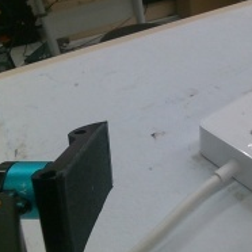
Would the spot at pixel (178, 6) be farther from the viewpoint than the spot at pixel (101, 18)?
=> yes
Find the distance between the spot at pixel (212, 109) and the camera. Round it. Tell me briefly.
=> 29 cm from the camera.
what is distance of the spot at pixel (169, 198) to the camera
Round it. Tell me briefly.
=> 21 cm from the camera.
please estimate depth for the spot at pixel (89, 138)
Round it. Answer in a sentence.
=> Its depth is about 9 cm.
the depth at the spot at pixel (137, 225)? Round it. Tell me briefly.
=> Maybe 19 cm.
